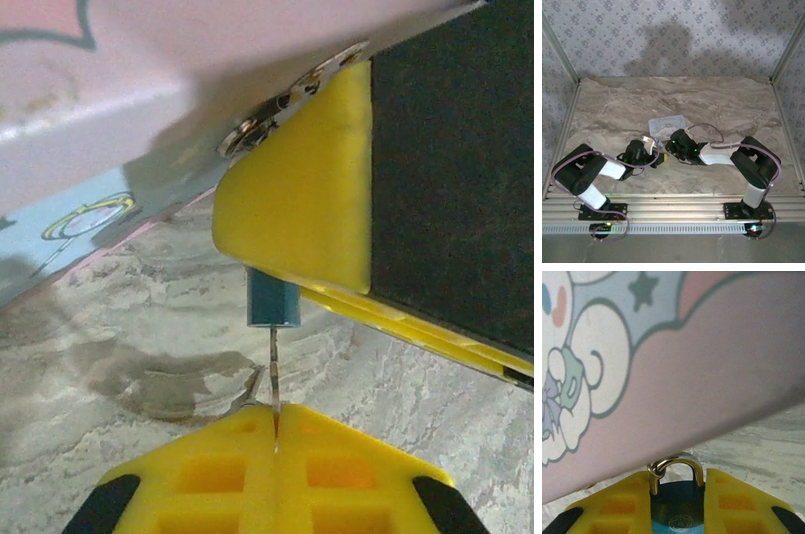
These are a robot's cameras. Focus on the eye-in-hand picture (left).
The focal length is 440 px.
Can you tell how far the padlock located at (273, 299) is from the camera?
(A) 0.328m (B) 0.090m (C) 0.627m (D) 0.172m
B
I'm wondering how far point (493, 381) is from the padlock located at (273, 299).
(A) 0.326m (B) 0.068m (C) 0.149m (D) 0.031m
C
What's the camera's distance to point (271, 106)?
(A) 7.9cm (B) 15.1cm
A
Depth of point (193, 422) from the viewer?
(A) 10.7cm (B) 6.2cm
A
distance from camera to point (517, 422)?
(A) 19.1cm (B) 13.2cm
A
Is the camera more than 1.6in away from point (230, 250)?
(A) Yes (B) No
A
